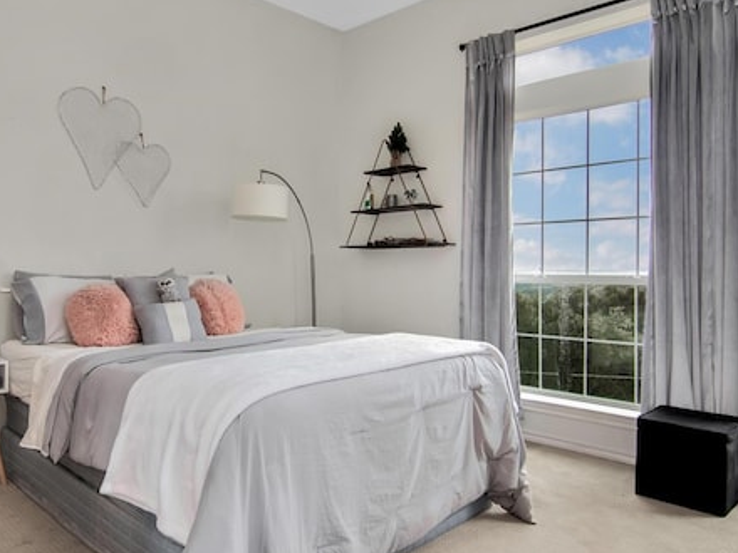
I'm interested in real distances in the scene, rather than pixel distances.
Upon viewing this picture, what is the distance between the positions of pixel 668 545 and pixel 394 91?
10.9 ft

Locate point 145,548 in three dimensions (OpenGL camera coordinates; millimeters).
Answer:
(-693, -841, -1873)

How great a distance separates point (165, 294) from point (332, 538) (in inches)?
70.4

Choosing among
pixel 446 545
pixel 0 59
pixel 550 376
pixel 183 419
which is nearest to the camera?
pixel 183 419

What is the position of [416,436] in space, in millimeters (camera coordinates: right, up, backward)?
(164, -557, -2144)

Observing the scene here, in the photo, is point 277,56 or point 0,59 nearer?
point 0,59

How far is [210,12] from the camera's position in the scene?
13.1 feet

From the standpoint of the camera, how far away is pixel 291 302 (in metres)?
4.60

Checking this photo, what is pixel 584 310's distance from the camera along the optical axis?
3.69 m

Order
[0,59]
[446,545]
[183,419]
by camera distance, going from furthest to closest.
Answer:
[0,59] → [446,545] → [183,419]

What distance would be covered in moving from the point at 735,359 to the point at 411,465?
171 cm

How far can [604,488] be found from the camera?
9.61 feet

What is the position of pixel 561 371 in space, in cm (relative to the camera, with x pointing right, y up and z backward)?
(117, -58, -380)

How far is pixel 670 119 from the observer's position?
3.05 m

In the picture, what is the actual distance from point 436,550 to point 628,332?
6.26 feet

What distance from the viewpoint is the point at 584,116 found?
3.68 metres

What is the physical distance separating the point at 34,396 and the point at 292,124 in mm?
2786

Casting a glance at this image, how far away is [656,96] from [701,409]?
1.56 meters

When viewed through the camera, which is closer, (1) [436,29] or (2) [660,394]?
(2) [660,394]

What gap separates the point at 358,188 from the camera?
4717 millimetres

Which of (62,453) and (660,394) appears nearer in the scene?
(62,453)

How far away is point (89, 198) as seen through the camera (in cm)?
342

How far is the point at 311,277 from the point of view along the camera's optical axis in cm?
473
